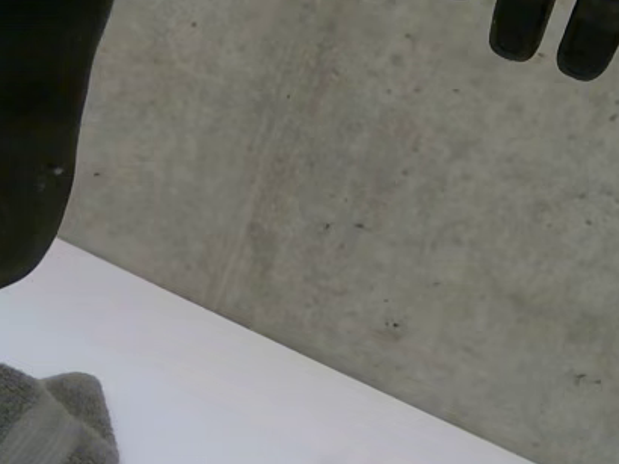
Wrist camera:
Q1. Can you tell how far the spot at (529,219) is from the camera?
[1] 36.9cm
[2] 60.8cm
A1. 2

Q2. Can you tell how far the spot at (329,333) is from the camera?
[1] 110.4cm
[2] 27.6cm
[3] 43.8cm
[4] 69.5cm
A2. 4

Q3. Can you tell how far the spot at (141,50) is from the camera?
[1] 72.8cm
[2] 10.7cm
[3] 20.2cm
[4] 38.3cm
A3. 1

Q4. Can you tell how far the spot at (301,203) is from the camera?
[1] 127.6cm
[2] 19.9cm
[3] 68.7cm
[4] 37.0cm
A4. 3

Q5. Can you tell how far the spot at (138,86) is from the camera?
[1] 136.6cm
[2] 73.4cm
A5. 2

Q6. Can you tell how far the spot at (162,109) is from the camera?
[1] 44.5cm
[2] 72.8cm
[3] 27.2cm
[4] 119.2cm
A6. 2

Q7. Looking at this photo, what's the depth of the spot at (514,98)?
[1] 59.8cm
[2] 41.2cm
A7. 1

